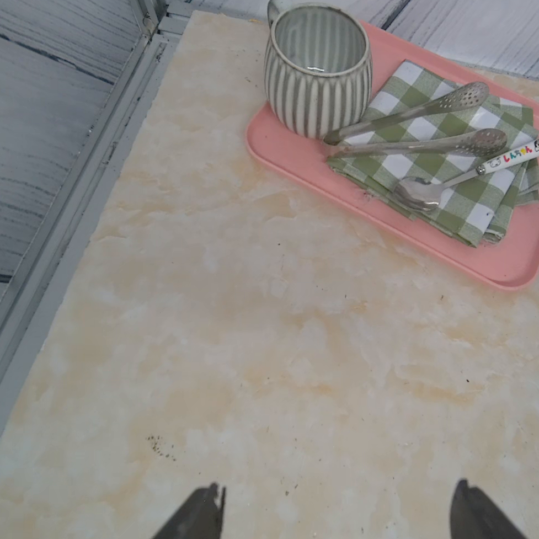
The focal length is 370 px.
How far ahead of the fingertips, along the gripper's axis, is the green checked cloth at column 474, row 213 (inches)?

10.7

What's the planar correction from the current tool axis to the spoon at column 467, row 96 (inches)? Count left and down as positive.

(-5.7, -3.1)

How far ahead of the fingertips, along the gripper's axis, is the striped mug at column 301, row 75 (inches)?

11.5

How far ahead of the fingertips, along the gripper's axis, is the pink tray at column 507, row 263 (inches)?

9.9

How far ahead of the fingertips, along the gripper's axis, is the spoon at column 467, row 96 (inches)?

14.1

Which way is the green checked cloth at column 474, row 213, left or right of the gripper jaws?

right

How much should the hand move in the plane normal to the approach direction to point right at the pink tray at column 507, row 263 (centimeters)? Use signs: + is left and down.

(-16.9, 5.0)

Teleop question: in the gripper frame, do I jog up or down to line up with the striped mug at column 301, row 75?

up

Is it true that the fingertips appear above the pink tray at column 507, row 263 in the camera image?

no

